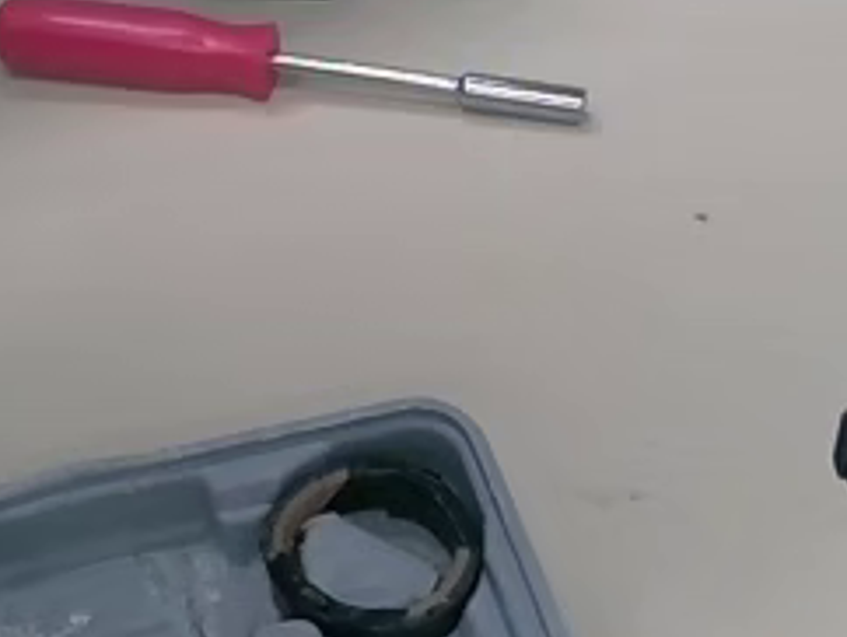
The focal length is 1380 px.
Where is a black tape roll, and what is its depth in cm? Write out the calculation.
Position in the image: (397, 488)
Endpoints: (282, 497), (462, 605)
Size in the image = √((462 - 282)² + (605 - 497)²) = 210 px
Real size ≈ 4.8 cm
Distance from the camera = focal length × real size / size in the image = 1380 × 4.8 / 210 = 31.5 cm
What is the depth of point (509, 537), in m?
0.299
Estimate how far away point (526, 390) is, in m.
0.349
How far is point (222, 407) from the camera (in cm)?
35.2
